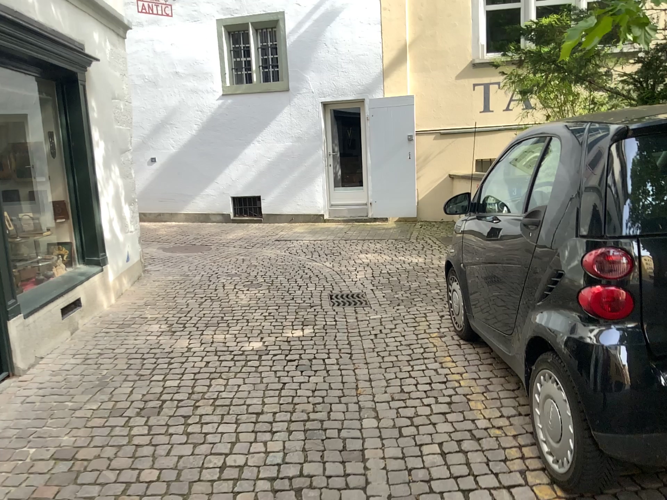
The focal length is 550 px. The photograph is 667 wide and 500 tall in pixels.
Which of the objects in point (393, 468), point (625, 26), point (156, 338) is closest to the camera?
point (393, 468)

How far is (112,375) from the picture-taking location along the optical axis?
12.1 feet

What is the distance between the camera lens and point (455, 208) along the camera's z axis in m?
3.57

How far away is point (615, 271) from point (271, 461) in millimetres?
1741

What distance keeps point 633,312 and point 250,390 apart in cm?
226

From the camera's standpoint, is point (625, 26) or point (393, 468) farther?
point (625, 26)

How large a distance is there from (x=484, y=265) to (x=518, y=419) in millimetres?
870

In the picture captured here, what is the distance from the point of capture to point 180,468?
2.59 m

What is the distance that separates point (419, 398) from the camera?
327 cm

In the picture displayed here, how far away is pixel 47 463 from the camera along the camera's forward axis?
2631 mm

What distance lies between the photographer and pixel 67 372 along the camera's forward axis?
12.2 ft

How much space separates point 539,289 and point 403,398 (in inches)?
43.4

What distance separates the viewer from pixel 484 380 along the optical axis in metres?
3.46

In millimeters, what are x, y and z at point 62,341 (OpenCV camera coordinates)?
(-2060, 706, 4293)

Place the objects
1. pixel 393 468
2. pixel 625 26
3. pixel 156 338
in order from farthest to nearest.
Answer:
pixel 156 338
pixel 625 26
pixel 393 468

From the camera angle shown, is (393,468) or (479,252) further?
(479,252)

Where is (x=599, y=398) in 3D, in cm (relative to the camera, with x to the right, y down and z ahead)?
(97, 53, 198)

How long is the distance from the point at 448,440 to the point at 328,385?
958 mm

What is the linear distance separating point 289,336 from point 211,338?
0.63 m

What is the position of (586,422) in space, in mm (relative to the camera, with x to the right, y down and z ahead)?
(935, 622, 2002)

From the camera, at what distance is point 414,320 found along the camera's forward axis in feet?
15.9

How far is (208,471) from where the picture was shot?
2.57 meters
